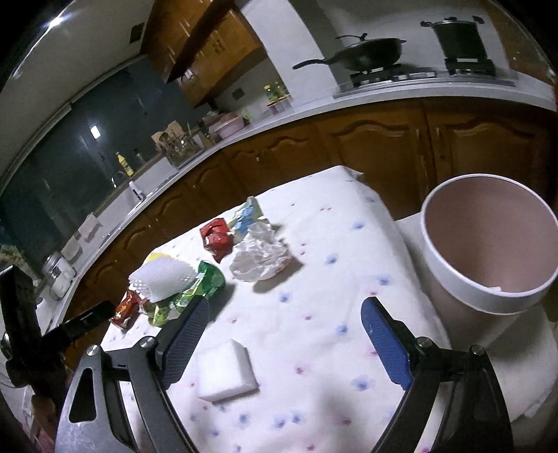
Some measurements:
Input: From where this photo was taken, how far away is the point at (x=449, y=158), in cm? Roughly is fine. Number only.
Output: 49
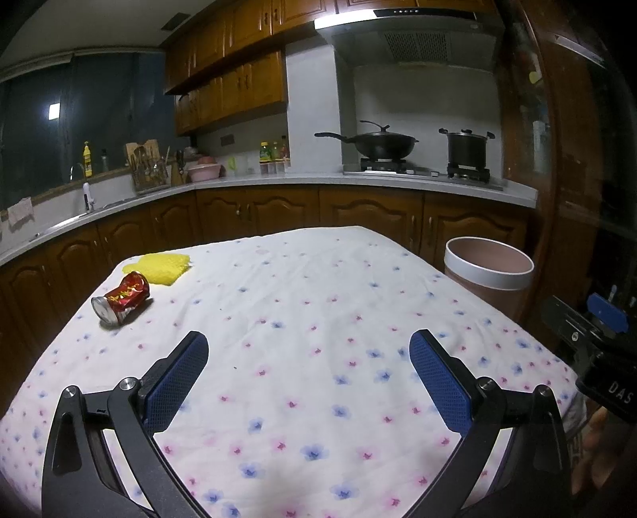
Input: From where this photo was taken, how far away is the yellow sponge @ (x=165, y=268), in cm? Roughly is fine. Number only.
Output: 43
